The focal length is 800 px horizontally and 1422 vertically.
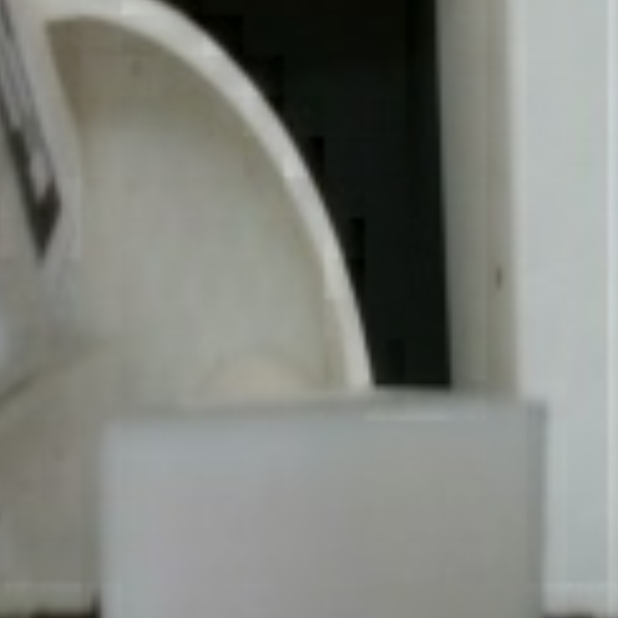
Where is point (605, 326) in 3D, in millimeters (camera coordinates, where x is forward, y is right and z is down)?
(141, 50, 2)

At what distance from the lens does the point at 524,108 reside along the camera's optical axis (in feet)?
0.43

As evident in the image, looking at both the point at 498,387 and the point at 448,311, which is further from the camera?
the point at 448,311

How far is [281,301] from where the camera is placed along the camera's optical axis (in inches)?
5.78

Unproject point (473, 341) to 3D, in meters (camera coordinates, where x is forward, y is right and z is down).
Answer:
(0.155, 0.031, 0.003)

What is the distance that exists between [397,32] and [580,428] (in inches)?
2.07

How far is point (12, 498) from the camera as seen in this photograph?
144mm

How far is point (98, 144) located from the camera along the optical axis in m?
0.14

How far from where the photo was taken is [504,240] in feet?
0.45

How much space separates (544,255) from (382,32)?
4.0 centimetres

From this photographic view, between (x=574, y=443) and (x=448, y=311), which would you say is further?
(x=448, y=311)

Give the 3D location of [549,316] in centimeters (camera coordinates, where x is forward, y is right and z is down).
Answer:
(13.8, 4.0, 0.1)

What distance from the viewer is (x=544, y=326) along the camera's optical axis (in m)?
0.14

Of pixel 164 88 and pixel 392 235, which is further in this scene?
pixel 392 235

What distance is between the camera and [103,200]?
140 mm

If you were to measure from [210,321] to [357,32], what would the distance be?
4.2cm

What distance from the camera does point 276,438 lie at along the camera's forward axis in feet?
0.23

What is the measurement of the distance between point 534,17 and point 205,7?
5.8 centimetres

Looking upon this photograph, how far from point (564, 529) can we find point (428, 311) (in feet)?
0.12

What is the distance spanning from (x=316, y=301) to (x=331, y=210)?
0.052 ft

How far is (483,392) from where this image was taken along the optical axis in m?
0.15
